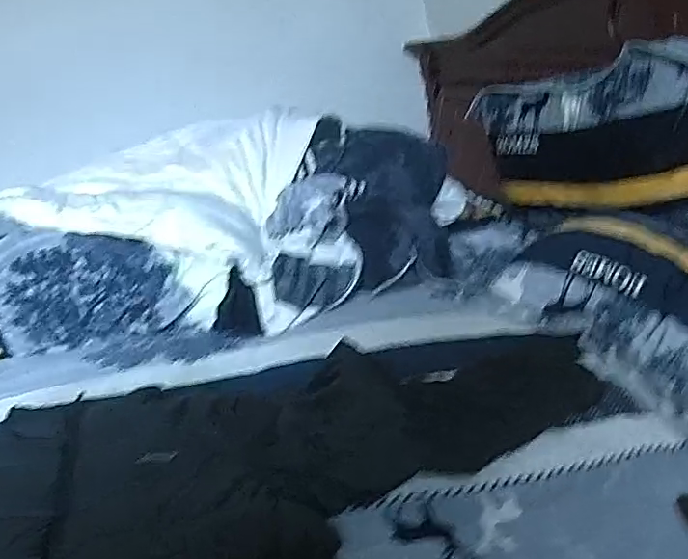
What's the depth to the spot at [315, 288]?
Judging by eye, the spot at [315, 288] is 0.984 metres from the camera.

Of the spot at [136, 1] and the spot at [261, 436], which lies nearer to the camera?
For the spot at [136, 1] versus the spot at [261, 436], closer to the camera is the spot at [261, 436].

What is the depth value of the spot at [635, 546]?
The spot at [635, 546] is at a depth of 0.473 metres.

